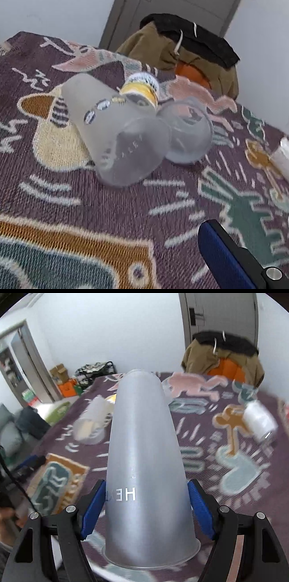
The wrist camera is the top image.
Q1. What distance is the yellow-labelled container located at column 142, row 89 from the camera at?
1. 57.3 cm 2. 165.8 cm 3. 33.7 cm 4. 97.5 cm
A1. 3. 33.7 cm

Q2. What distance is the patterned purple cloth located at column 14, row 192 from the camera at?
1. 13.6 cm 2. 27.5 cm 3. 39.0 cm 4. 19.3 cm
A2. 4. 19.3 cm

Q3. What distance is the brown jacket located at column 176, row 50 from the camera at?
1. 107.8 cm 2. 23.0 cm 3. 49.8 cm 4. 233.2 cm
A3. 1. 107.8 cm

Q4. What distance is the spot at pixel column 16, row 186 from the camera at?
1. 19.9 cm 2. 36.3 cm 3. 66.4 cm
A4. 1. 19.9 cm

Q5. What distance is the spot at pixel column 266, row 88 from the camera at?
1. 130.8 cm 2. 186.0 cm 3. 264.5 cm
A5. 1. 130.8 cm

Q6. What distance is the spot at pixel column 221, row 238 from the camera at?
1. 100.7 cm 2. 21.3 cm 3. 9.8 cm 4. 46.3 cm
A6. 3. 9.8 cm

